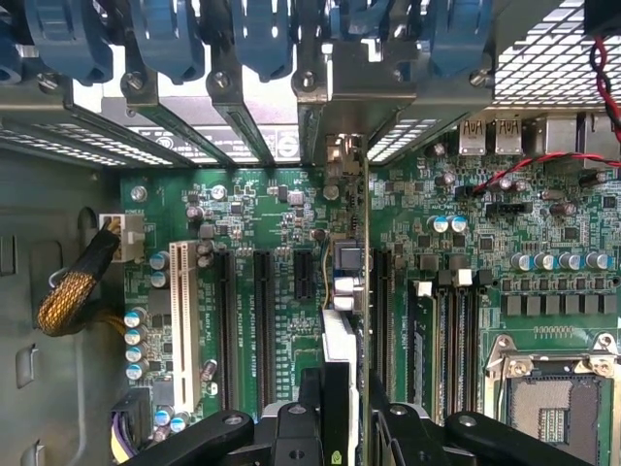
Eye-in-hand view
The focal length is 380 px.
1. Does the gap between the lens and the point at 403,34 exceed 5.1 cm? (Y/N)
Y
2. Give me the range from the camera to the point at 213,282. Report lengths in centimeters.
Around 20.2 cm
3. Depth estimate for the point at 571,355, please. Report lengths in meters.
Around 0.205 m
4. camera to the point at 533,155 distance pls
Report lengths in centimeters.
Around 18.4 cm
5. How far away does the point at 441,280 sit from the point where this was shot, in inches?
Around 7.4 in
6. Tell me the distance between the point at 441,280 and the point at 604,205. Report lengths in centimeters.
Around 10.3 cm
